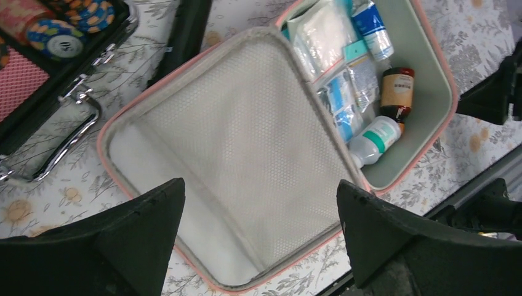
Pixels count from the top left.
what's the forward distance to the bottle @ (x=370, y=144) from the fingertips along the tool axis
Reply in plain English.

Approx. 0.160 m.

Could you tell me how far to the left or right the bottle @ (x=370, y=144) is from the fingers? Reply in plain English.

0.152 m right or so.

